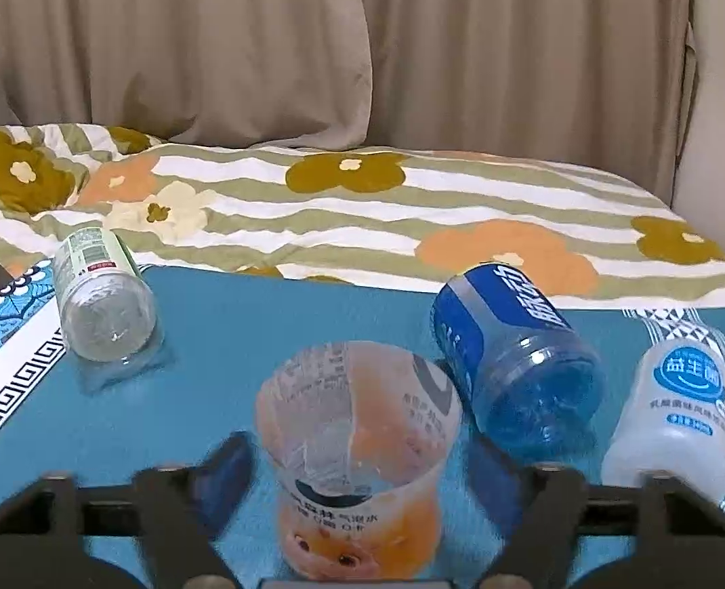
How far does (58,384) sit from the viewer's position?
27.2 cm

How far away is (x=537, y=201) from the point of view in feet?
3.200

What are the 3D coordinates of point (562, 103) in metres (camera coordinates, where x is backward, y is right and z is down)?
(-1.287, 0.567, -0.548)

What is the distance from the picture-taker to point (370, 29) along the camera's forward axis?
3.977 ft

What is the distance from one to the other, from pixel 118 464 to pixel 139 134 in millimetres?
1477

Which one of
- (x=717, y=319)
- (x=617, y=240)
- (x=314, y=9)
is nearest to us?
(x=717, y=319)

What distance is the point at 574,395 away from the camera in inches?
8.49

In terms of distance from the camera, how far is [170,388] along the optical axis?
27.4 centimetres

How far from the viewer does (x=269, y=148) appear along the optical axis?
1.214 m

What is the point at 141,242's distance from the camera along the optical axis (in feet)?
2.817

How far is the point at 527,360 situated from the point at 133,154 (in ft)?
4.402

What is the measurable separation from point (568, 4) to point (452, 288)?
4.182 feet

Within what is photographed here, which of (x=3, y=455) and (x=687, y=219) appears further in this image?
(x=687, y=219)

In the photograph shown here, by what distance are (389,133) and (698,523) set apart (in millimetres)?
1421

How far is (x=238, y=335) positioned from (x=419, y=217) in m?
0.642

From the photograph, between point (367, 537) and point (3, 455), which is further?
point (3, 455)

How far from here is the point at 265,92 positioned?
4.353 ft

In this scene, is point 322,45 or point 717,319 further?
point 322,45

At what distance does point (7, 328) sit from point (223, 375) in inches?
7.85

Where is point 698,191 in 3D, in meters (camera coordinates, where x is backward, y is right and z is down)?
(-1.106, 0.890, -0.285)

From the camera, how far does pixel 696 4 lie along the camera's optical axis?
97.1 centimetres

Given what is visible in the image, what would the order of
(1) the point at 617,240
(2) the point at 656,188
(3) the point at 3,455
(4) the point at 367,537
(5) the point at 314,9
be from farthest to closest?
(2) the point at 656,188 → (5) the point at 314,9 → (1) the point at 617,240 → (3) the point at 3,455 → (4) the point at 367,537

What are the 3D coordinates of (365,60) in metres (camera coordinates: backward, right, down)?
(-1.162, 0.009, -0.581)
